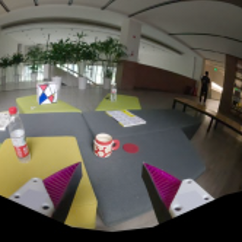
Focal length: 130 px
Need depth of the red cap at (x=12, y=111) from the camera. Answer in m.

Estimated at 0.306 metres.

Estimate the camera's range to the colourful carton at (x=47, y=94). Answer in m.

The camera is 1.129 metres from the colourful carton at (x=47, y=94).

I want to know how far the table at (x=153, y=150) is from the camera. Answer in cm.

Its depth is about 71.3 centimetres.

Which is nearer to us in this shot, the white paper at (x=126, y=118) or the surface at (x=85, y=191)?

It looks like the surface at (x=85, y=191) is nearer.

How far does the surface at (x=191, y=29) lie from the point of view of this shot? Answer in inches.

Around 131.9 inches.

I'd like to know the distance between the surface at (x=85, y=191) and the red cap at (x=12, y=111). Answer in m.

Straight line: 0.364 metres.

